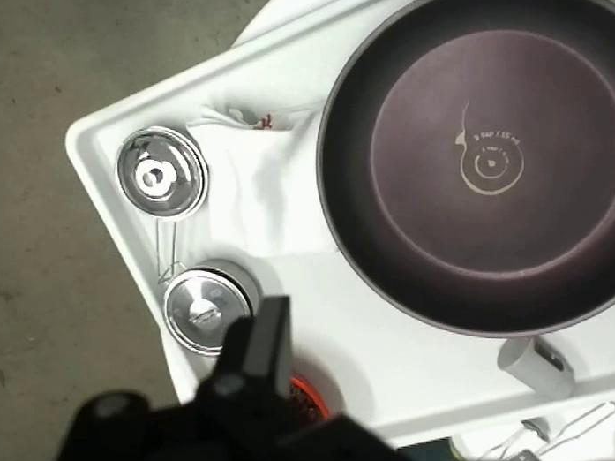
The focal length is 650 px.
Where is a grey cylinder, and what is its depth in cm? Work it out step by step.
Pixel: (538, 365)
Endpoints: (527, 385), (552, 347)
Span in pixels = √((552 - 527)² + (385 - 347)²) = 45 px
Physical span ≈ 4.7 cm
Distance from the camera = focal length · physical span / span in pixels = 650 · 4.7 / 45 = 67.9 cm
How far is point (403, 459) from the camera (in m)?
0.091
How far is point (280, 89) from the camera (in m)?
0.627
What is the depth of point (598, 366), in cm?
66.4
